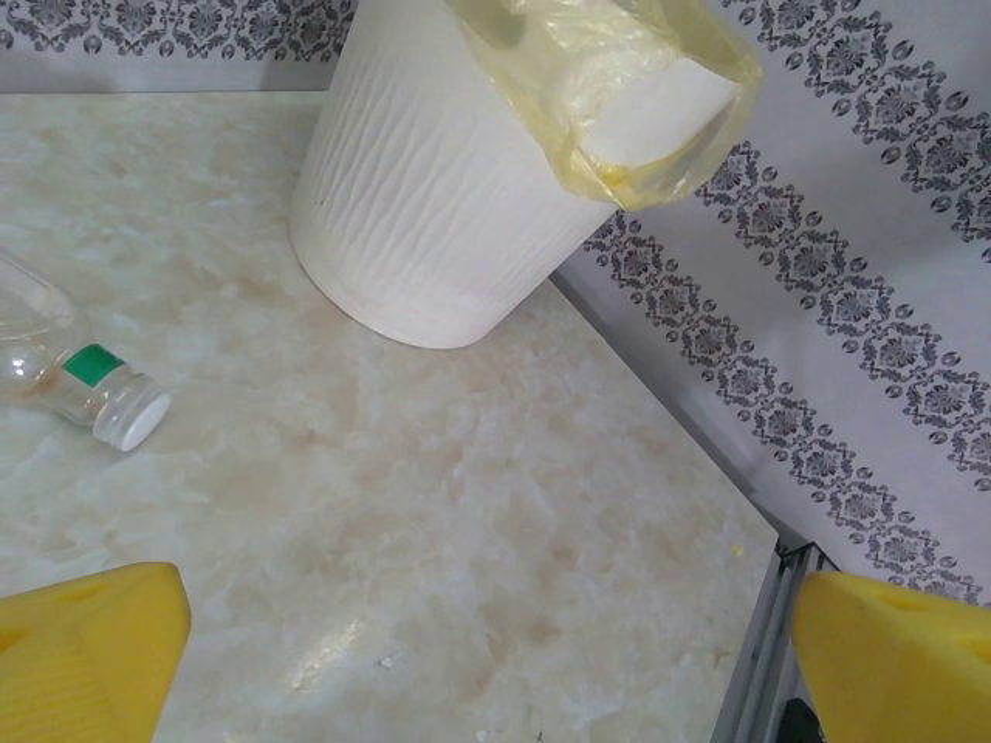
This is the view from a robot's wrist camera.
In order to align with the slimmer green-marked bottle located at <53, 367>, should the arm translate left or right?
Pretty sure it's left.
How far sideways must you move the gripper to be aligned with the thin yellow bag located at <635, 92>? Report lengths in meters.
Around 0.078 meters to the right.
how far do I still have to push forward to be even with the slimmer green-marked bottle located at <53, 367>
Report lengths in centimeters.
21.0 centimeters more.
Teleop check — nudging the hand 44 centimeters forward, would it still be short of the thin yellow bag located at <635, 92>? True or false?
false
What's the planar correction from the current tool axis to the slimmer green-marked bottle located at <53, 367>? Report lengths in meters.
It's 0.225 meters to the left and 0.060 meters down in the gripper's frame.
